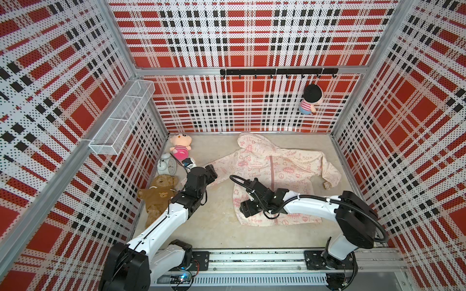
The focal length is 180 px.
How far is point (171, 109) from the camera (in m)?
1.126
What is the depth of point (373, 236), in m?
0.444
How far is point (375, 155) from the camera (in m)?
0.900
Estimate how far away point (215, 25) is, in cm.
77.1
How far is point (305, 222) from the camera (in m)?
0.840
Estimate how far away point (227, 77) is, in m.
0.963
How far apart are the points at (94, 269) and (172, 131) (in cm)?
83.9
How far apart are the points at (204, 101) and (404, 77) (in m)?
0.976
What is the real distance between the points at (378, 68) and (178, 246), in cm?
119.6
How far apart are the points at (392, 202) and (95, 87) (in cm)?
133.8
